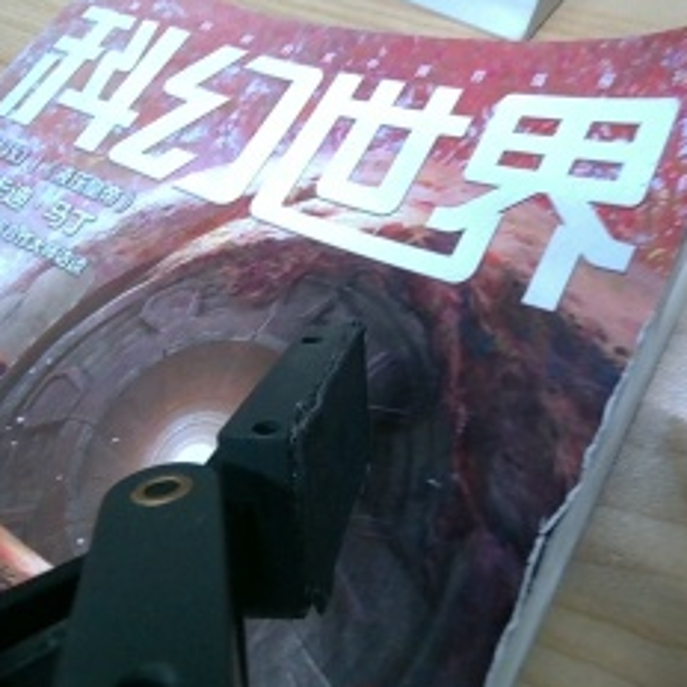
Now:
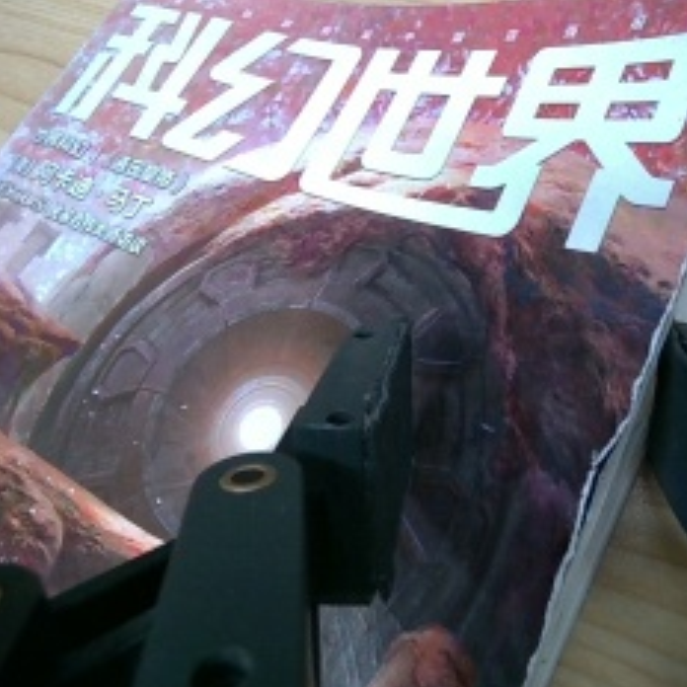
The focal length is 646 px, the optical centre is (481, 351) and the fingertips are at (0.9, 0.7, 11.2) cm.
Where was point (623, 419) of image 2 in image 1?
[573, 486]
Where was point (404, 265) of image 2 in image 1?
[354, 303]
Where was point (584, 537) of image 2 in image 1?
[529, 606]
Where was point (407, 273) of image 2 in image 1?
[357, 312]
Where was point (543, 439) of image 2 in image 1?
[491, 500]
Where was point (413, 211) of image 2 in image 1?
[366, 247]
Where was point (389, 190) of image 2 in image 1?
[343, 223]
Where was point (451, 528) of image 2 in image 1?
[390, 586]
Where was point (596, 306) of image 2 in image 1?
[551, 366]
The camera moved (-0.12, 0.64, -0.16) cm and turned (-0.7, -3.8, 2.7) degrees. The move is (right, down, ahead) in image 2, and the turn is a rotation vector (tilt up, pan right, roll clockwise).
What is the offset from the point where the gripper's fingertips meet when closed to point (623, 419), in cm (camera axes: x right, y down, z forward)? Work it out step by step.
Same point in image 1: (573, 486)
Lens distortion: small
With the camera's turn undone = (573, 486) rotated by (0.7, 3.8, -2.7) degrees = (623, 474)
Parallax in y = 474 - 419 = 55 px
Pixels from centre = 474 - 351 = 123 px
Depth = (focal length * move down - pixels from centre * move ahead) / parallax = (646 * 0.64 - 123 * (-0.16)) / 55 = (413.44 - (-19.68)) / 55 = 433.12 / 55 = 7.9 cm
Right of the camera = (x - centre x) * depth / focal length = (623 - 481) * 7.9 / 646 = 1.7 cm
Down from the camera = (y - centre y) * depth / focal length = (419 - 351) * 7.9 / 646 = 0.8 cm
Offset = (right, down, depth) - fingertips = (1.7, 0.8, 7.9) - (0.9, 0.7, 11.2) = (0.8, 0.1, -3.3) cm
Between the fingers? maybe
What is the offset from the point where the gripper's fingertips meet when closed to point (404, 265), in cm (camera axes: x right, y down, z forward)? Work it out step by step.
Same point in image 1: (354, 303)
Lens distortion: small
With the camera's turn undone = (354, 303) rotated by (0.7, 3.8, -2.7) degrees = (396, 301)
Parallax in y = 301 - 265 = 36 px
Pixels from centre = 301 - 351 = -50 px
Depth = (focal length * move down - pixels from centre * move ahead) / parallax = (646 * 0.64 - (-50) * (-0.16)) / 36 = (413.44 - 8) / 36 = 405.44 / 36 = 11.3 cm
Right of the camera = (x - centre x) * depth / focal length = (404 - 481) * 11.3 / 646 = -1.3 cm
Down from the camera = (y - centre y) * depth / focal length = (265 - 351) * 11.3 / 646 = -1.5 cm
Offset = (right, down, depth) - fingertips = (-1.3, -1.5, 11.3) - (0.9, 0.7, 11.2) = (-2.2, -2.2, 0.1) cm
Between the fingers? no
